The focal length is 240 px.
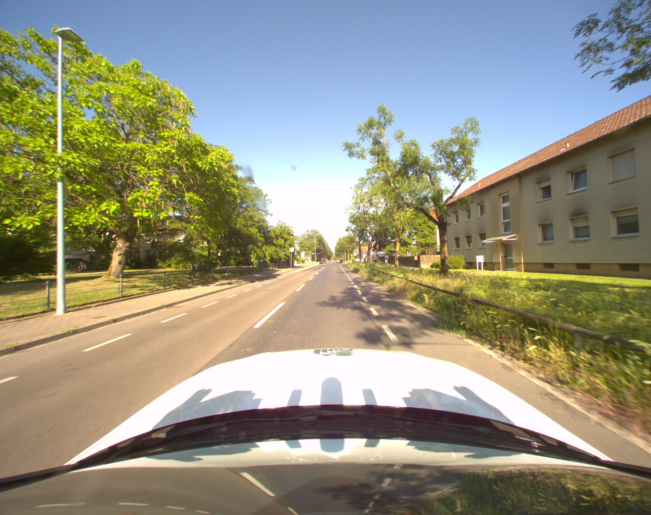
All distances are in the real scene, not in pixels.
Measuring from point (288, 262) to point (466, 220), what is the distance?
99.1 ft

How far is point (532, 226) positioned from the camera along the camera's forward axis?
16.9 metres

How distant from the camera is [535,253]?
16.7 meters

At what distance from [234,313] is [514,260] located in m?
20.0

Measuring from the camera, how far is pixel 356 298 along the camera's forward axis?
28.7 feet

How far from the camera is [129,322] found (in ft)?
20.3

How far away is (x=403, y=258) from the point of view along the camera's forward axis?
33603 millimetres

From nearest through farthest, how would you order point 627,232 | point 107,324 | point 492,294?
1. point 492,294
2. point 107,324
3. point 627,232

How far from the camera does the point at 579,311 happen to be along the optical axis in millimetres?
3605

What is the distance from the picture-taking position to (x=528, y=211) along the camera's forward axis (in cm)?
1711

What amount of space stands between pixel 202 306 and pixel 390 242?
37.0 meters

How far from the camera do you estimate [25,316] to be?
21.3 feet

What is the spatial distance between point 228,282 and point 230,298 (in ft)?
22.7

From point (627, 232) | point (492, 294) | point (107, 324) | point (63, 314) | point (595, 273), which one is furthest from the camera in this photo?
point (595, 273)

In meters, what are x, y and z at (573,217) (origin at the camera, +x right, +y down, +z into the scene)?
(14.17, -2.23, 14.18)

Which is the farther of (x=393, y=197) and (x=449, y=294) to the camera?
(x=393, y=197)

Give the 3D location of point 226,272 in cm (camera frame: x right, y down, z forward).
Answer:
(-970, 151, 2281)

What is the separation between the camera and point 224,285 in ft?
46.3

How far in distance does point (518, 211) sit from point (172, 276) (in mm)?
24640

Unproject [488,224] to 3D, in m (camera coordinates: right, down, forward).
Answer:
(13.78, -2.73, 21.17)

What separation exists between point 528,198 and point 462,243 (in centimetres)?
850

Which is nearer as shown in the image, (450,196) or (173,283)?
(450,196)
